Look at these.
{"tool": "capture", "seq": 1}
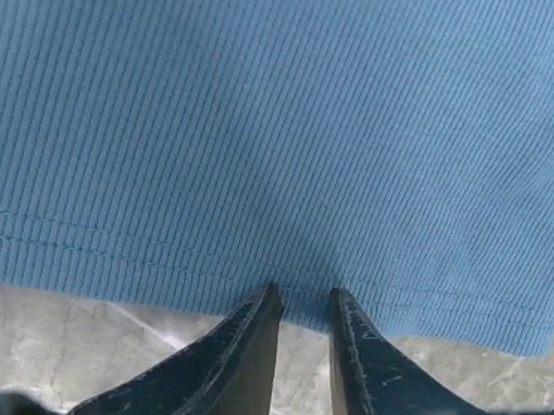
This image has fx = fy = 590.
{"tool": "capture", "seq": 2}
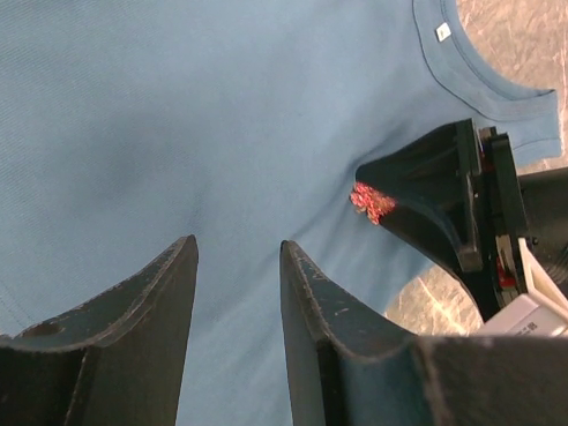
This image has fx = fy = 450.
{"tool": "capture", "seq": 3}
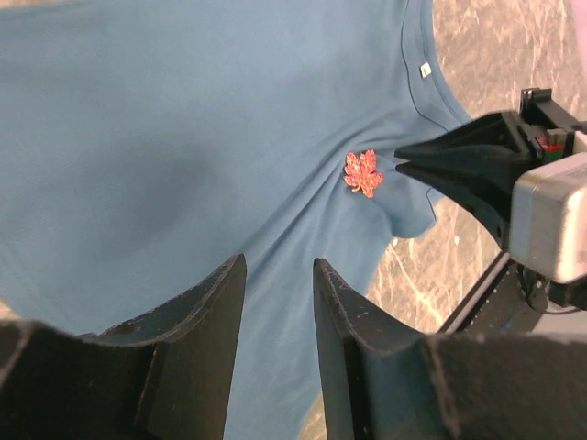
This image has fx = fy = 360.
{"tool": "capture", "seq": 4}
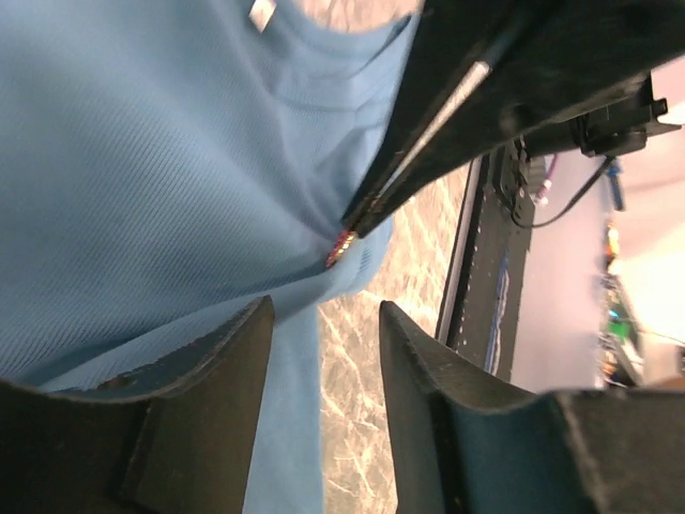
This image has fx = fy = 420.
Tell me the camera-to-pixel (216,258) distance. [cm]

17.5 centimetres

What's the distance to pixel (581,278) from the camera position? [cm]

68.0 centimetres

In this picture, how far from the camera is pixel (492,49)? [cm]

9.6 centimetres

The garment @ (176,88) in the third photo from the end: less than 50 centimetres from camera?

Yes

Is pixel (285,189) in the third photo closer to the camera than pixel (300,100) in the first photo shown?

No

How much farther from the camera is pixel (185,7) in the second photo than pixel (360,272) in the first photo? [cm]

12.7 centimetres

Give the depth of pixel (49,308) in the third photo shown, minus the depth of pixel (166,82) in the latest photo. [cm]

2.9 centimetres

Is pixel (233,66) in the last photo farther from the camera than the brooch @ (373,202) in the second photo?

No

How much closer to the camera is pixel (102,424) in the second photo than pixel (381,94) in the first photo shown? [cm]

6.8 centimetres

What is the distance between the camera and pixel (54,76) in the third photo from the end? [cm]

24.4 centimetres

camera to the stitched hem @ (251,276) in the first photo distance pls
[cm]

14.4 centimetres

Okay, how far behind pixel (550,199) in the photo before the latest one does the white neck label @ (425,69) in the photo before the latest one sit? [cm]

24.2 centimetres

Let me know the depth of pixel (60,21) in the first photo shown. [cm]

11.0 centimetres

